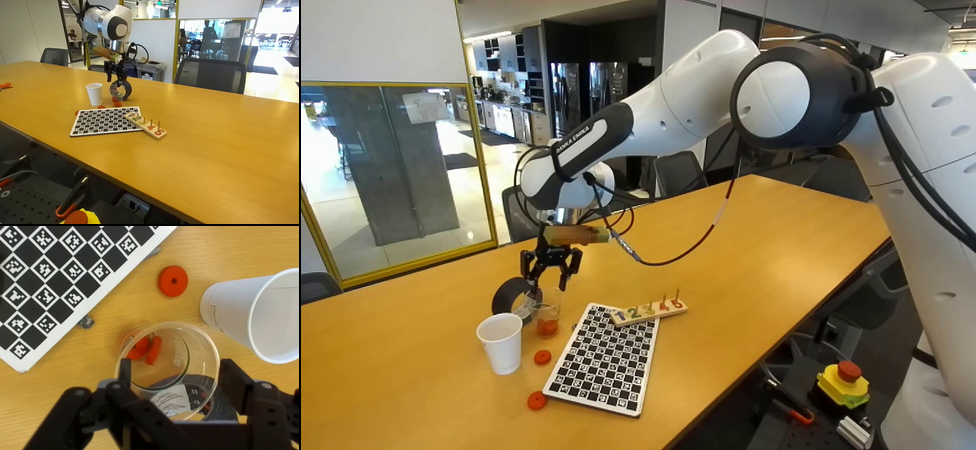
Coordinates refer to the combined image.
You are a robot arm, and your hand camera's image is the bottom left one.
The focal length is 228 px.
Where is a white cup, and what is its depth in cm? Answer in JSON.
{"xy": [228, 309], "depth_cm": 23.0}
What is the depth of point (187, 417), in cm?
30.9
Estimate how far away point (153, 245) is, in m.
0.25
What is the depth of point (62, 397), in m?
0.11
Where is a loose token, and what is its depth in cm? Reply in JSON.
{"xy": [173, 281], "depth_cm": 27.8}
